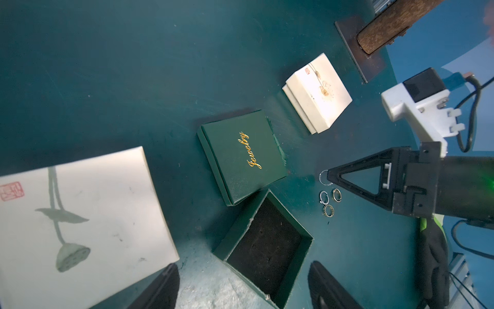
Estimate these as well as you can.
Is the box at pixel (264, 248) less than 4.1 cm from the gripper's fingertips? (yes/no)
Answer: No.
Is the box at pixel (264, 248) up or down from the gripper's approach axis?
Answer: Down.
